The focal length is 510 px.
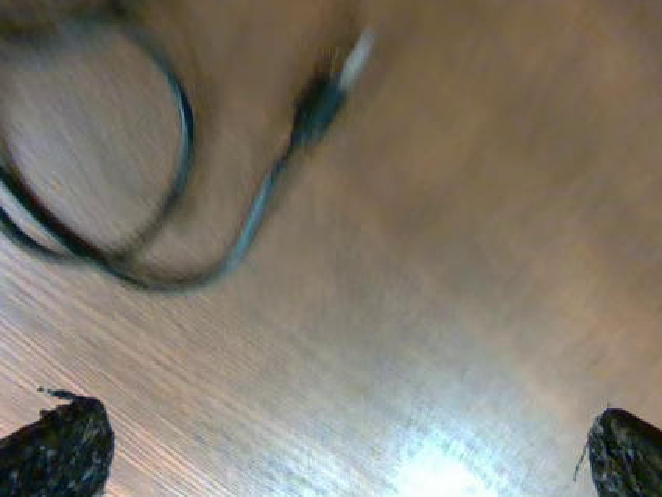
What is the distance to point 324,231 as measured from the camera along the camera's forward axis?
0.163 metres

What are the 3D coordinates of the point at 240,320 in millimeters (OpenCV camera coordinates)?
(-30, 24, 172)

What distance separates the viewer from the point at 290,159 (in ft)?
0.508

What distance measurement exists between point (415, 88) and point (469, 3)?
0.090ft

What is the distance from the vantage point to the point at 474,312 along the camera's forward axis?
0.573ft

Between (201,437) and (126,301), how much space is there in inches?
2.30

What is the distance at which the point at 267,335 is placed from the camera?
17.5 cm

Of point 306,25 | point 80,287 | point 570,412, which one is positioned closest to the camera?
point 306,25

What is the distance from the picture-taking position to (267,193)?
158 mm

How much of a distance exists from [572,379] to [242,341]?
0.406ft

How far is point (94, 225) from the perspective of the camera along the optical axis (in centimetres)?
16.0

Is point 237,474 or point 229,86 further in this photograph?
point 237,474

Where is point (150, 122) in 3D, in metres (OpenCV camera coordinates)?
(-0.052, -0.037, 0.150)

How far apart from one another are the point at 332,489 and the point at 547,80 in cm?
16.7

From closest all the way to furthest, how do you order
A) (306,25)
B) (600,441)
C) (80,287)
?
(600,441) → (306,25) → (80,287)

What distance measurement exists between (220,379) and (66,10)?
0.397ft

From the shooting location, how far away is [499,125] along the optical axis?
0.505 ft

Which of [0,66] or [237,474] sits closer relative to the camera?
[0,66]

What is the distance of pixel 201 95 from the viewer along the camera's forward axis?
0.148m

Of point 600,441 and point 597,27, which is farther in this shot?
point 597,27

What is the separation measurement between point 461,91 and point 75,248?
5.05 inches

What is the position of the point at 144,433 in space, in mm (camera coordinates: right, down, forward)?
(-67, 67, 186)

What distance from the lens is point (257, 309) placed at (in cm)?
17.1
